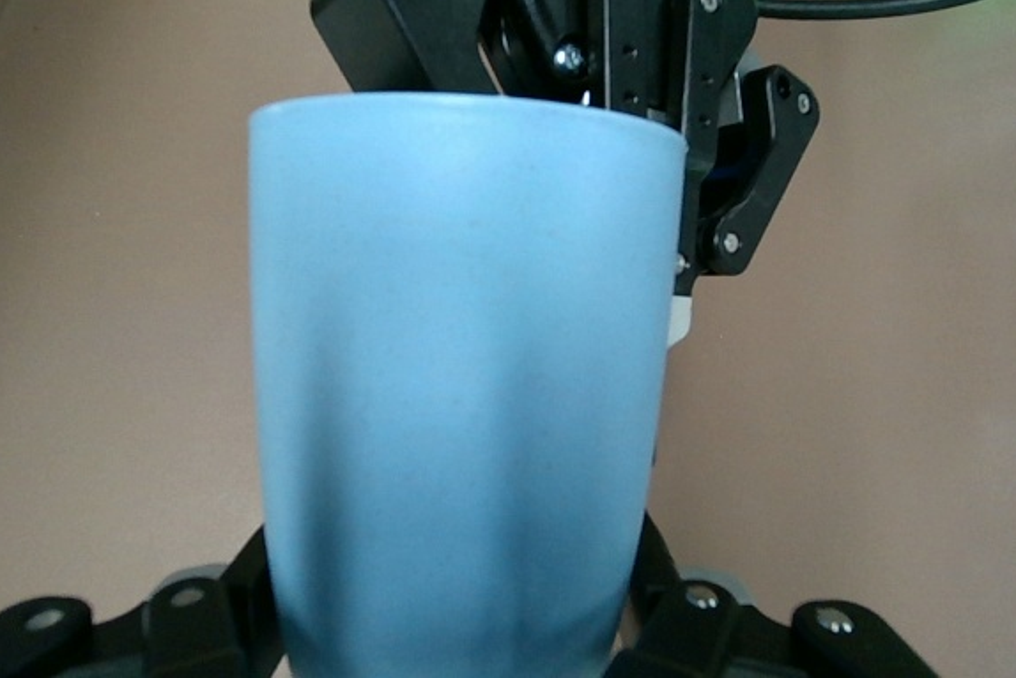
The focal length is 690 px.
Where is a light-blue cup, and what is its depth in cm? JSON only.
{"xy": [464, 254], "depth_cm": 8.7}
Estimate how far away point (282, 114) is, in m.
0.089
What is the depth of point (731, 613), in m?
0.108
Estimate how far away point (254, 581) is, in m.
0.120
